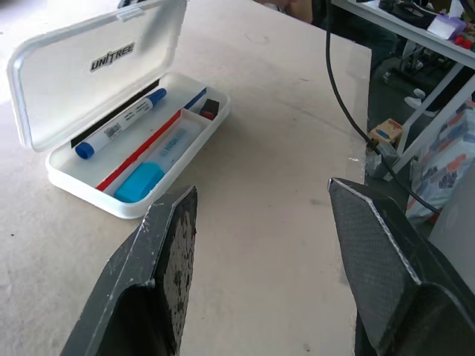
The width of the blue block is 2.0 centimetres.
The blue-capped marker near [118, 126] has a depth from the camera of 26.1 centimetres.
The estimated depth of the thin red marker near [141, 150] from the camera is 25.7 centimetres.
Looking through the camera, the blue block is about 23.3 centimetres away.
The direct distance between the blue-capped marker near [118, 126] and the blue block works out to 6.4 centimetres.
